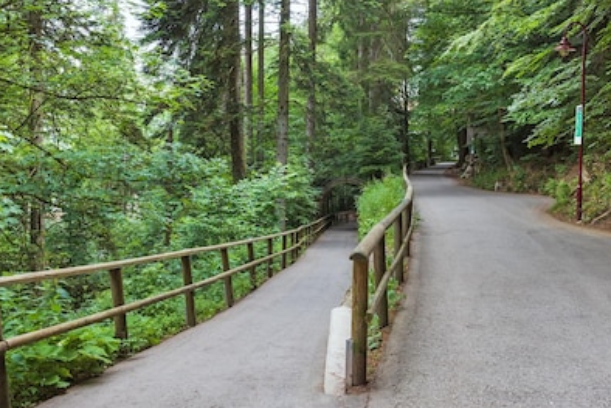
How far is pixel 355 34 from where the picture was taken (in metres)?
23.6

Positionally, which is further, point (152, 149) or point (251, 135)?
point (251, 135)

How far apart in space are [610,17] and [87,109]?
47.3 ft

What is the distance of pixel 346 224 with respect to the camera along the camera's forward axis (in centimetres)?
3518

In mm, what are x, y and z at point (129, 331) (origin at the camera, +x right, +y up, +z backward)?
(-1981, -1443, -6196)

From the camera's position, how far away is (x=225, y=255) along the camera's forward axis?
846 cm

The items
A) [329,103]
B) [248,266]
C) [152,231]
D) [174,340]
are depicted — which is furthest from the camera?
[329,103]

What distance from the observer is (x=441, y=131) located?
32201mm

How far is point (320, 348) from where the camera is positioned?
5062 mm

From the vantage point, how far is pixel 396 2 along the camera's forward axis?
26.0m

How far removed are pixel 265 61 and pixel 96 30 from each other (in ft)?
72.9

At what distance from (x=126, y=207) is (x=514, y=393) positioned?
7.97 meters

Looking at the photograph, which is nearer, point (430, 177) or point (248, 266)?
point (248, 266)

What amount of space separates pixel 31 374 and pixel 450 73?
20410 mm

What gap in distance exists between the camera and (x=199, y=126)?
616 inches

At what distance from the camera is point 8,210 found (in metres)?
5.75

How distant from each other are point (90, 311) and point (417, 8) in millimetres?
23687

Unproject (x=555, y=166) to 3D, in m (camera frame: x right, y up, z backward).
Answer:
(9.66, 1.44, -19.65)

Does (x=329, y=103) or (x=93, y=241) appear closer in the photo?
(x=93, y=241)

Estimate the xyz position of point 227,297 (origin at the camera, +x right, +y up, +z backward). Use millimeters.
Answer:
(-1266, -1527, -8831)

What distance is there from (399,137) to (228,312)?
27080mm

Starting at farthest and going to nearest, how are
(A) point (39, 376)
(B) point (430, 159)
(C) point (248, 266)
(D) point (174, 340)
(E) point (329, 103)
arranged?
(B) point (430, 159) > (E) point (329, 103) > (C) point (248, 266) > (D) point (174, 340) > (A) point (39, 376)

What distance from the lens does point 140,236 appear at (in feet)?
39.7
